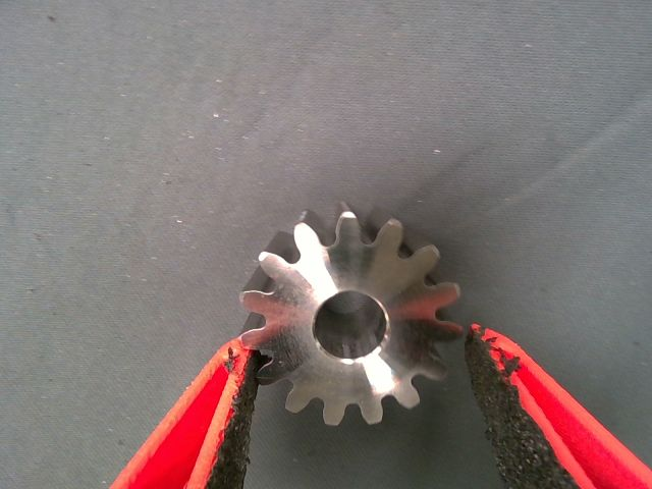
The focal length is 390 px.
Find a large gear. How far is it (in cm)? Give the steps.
Position in the image: (342, 356)
Edges: (307, 223), (388, 394)
Size in the image = sqrt((388 - 307)^2 + (394 - 223)^2) = 189 px
Actual size ≈ 4.2 cm
Distance = focal length * actual size / size in the image = 390 * 4.2 / 189 = 8.7 cm
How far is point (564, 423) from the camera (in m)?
0.065
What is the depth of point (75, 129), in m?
0.107
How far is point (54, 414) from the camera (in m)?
0.124
